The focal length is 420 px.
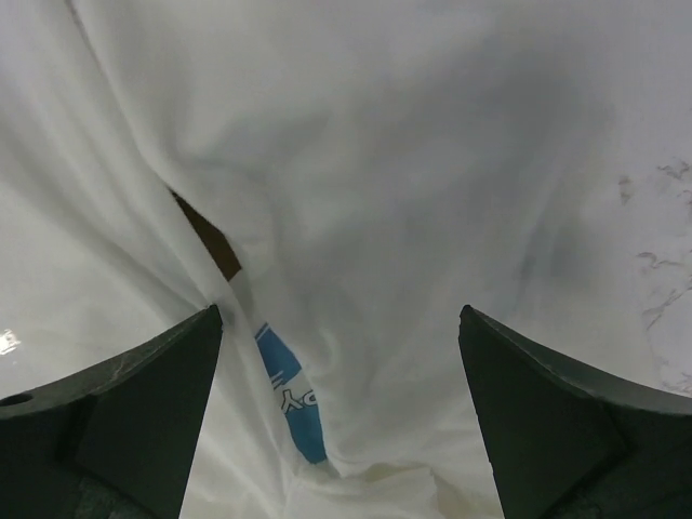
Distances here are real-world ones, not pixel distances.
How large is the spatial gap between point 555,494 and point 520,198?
9.9cm

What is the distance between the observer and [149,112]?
0.123 metres

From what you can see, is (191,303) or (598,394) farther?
(191,303)

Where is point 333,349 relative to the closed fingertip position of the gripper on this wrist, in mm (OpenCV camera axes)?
(-2, 12, 8)

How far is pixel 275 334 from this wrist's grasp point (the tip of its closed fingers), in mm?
24

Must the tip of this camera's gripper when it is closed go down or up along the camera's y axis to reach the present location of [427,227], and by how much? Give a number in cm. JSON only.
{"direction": "up", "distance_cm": 3.2}

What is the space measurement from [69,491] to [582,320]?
0.180 m

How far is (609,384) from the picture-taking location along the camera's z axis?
0.081 metres

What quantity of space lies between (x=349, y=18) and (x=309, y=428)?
14.8cm

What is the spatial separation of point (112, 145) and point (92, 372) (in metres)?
0.070

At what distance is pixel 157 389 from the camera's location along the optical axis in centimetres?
9.9

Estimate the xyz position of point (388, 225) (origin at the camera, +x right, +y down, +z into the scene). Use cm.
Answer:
(1.6, -1.2, 14.7)

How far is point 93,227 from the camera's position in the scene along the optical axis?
135 millimetres

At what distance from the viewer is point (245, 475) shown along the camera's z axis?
6.91 inches

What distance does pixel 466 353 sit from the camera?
0.462 feet

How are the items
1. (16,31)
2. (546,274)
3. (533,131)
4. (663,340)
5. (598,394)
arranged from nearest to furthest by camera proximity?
(598,394) → (16,31) → (533,131) → (546,274) → (663,340)

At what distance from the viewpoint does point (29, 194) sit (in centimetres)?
12.9

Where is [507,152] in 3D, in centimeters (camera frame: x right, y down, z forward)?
(5.6, -3.7, 14.4)

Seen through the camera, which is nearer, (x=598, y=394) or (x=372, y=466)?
(x=598, y=394)

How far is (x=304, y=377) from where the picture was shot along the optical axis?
162mm

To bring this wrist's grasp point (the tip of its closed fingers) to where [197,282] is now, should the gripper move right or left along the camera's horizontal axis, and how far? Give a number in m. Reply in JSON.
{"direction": "left", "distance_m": 0.048}

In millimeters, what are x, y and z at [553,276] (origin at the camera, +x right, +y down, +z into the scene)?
(83, 6, 167)

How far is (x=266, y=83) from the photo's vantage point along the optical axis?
0.125 metres

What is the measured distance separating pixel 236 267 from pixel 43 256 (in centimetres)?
6.2

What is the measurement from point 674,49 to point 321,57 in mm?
114

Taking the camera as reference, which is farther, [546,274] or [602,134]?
[546,274]

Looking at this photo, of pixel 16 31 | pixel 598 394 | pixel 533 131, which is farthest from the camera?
pixel 533 131
